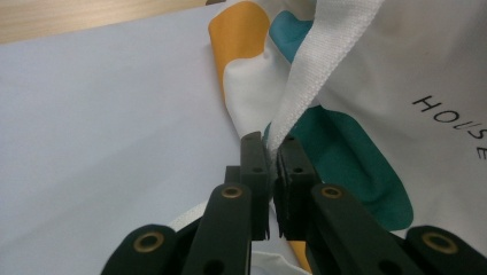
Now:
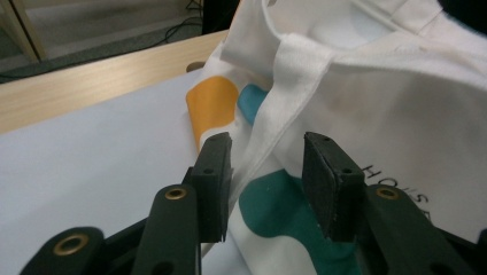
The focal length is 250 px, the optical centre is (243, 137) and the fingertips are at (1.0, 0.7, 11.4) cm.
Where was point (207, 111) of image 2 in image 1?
[233, 41]
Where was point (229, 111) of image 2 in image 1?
[258, 41]
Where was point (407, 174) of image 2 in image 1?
[473, 105]
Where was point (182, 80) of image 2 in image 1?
[202, 12]
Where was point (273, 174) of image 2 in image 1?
[306, 112]
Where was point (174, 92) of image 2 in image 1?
[194, 22]
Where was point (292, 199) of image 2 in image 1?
[322, 140]
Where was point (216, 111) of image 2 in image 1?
[243, 41]
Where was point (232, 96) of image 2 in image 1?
[263, 24]
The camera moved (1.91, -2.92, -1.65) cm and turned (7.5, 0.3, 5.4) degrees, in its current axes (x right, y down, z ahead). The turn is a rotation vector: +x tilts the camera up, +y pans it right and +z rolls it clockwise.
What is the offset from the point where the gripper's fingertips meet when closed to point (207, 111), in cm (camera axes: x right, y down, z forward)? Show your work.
In image 1: (233, 41)
Lens distortion: small
Without the rotation = (233, 41) rotated by (-7.5, -0.3, -5.4) degrees = (225, 78)
Disparity in y = 78 - 111 = -33 px
Pixels from centre = 78 - 137 = -59 px
Depth = (focal length * move down - pixels from centre * move ahead) / disparity = (250 * (-2.92) - (-59) * (-1.65)) / (-33) = (-730 - 97.35) / (-33) = -827.35 / (-33) = 25.1 cm
Right of the camera = (x - centre x) * depth / focal length = (207 - 243) * 25.1 / 250 = -3.6 cm
Down from the camera = (y - centre y) * depth / focal length = (111 - 137) * 25.1 / 250 = -2.6 cm
Offset = (right, down, depth) - fingertips = (-3.6, -2.6, 25.1) - (1.0, 0.7, 11.4) = (-4.6, -3.3, 13.7) cm
Is that point where the fingertips would close? no
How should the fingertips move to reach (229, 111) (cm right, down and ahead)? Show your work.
In image 1: (258, 41)
Lens distortion: small
Without the rotation = (258, 41) rotated by (-7.5, -0.3, -5.4) degrees = (249, 76)
Disparity in y = 76 - 111 = -35 px
Pixels from centre = 76 - 137 = -61 px
Depth = (focal length * move down - pixels from centre * move ahead) / disparity = (250 * (-2.92) - (-61) * (-1.65)) / (-35) = (-730 - 100.65) / (-35) = -830.65 / (-35) = 23.7 cm
Right of the camera = (x - centre x) * depth / focal length = (229 - 243) * 23.7 / 250 = -1.3 cm
Down from the camera = (y - centre y) * depth / focal length = (111 - 137) * 23.7 / 250 = -2.5 cm
Offset = (right, down, depth) - fingertips = (-1.3, -2.5, 23.7) - (1.0, 0.7, 11.4) = (-2.3, -3.2, 12.3) cm
Is that point where the fingertips would close? no
